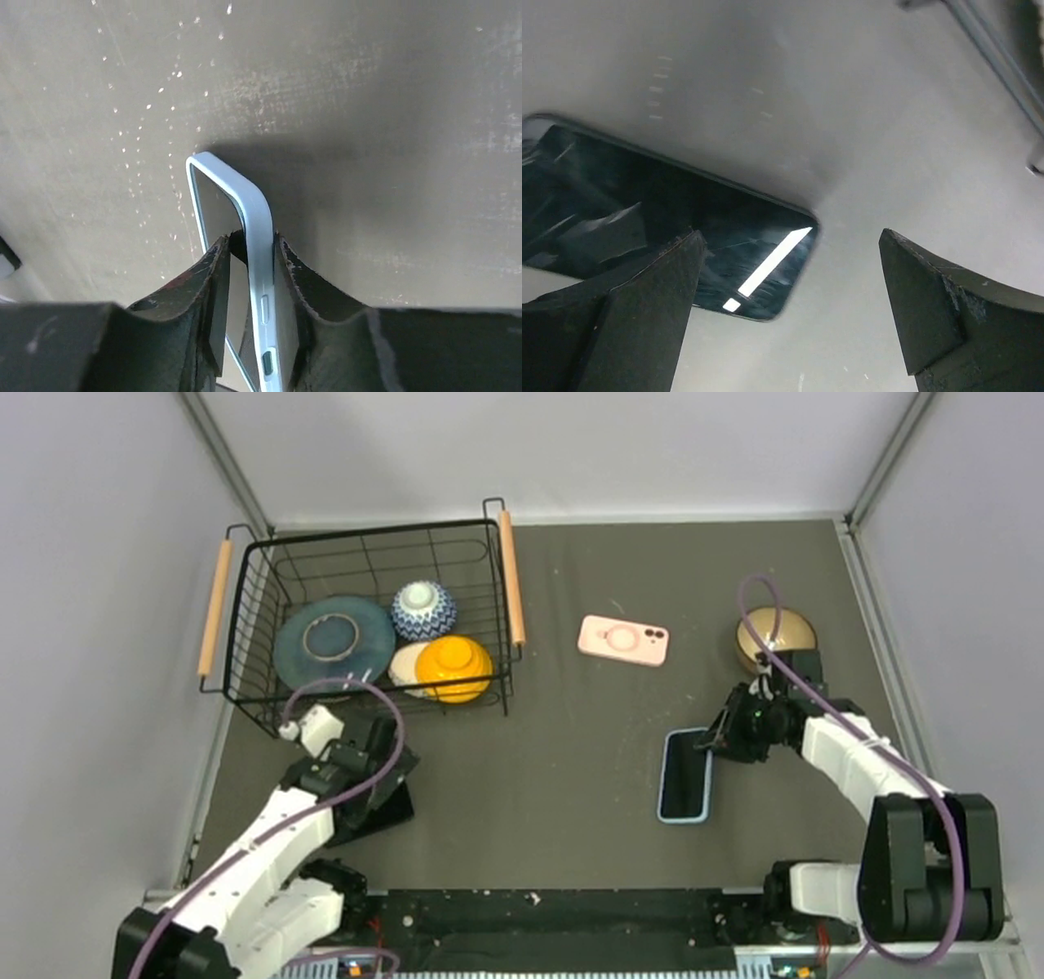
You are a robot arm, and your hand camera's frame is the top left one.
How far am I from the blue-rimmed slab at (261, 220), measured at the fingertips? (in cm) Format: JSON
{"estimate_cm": 1.8}
